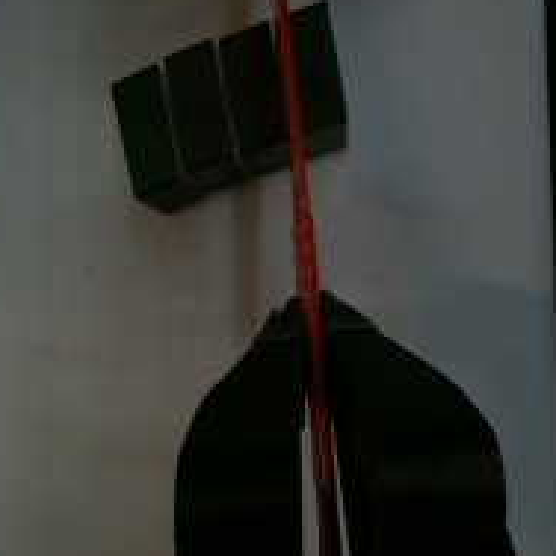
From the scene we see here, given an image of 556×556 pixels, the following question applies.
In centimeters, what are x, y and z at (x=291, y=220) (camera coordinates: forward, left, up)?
(20.8, -0.6, 1.9)

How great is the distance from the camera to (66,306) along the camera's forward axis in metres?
0.217

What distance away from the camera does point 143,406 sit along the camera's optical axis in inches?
8.37

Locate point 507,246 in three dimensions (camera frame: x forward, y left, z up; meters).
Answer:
(0.199, -0.101, 0.010)

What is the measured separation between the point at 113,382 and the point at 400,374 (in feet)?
0.525

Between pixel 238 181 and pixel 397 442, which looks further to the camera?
pixel 238 181

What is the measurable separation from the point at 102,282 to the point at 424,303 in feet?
0.480

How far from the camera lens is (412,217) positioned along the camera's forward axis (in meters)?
0.203

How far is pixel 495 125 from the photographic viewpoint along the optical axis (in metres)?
0.200

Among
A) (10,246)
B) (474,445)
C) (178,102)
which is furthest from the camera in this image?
(10,246)

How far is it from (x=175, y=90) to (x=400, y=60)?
100 millimetres

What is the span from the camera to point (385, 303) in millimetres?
203

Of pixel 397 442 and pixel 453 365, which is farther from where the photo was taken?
pixel 453 365

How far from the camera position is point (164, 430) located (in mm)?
211

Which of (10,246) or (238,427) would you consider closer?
(238,427)

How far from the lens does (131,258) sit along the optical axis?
21.5 cm

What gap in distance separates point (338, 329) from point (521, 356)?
5.01 inches

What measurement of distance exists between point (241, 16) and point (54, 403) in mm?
159

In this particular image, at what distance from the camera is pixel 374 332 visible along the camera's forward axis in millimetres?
108

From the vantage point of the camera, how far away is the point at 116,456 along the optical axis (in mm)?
213

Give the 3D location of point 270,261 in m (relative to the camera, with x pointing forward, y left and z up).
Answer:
(0.208, 0.003, 0.006)

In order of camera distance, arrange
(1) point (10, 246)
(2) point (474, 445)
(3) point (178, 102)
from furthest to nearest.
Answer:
1. (1) point (10, 246)
2. (3) point (178, 102)
3. (2) point (474, 445)

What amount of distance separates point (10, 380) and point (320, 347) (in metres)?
0.171
